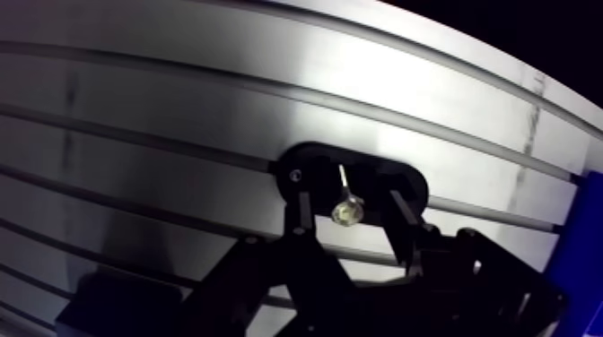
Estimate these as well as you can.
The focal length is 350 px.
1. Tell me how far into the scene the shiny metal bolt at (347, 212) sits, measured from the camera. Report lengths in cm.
Roughly 18 centimeters from the viewpoint.
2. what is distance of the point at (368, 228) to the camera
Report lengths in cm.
Maybe 24 centimeters.
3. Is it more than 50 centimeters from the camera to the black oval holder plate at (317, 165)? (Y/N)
N.
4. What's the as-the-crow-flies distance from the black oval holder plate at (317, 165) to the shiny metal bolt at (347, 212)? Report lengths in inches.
Looks like 2 inches.
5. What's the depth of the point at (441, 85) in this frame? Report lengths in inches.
Maybe 8 inches.
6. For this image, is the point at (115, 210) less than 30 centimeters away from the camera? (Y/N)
Y.
